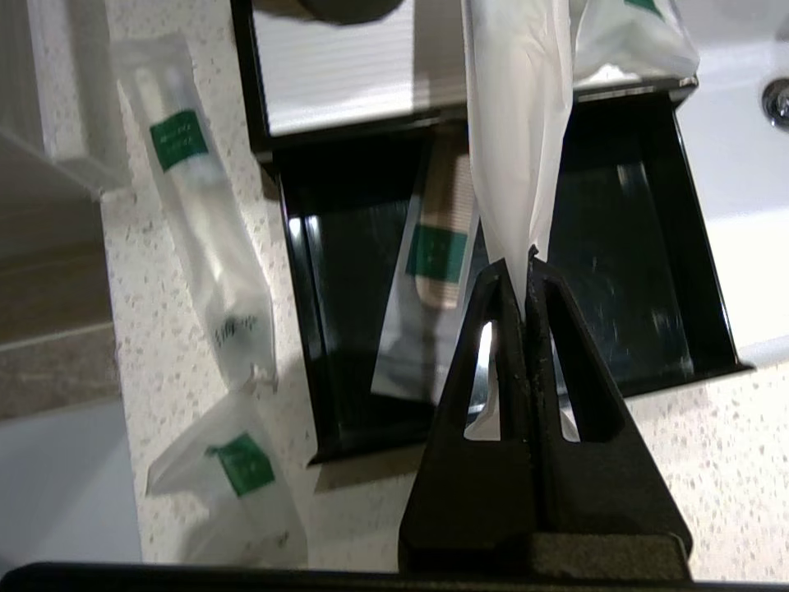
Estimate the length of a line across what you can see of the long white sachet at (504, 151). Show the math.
Real size ≈ 2.3 cm
Endpoints: (470, 153), (561, 150)
Size in the image = √((561 - 470)² + (153 - 150)²) = 91 px
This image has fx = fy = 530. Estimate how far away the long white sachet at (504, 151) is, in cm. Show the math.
Depth = focal length · real size / size in the image = 530 · 2.3 / 91 = 13.4 cm
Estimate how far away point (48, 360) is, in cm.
51.4
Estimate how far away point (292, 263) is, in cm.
24.6
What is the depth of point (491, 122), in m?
0.13
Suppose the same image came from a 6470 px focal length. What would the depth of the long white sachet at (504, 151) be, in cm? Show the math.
Depth = focal length · real size / size in the image = 6470 · 2.3 / 91 = 163.5 cm
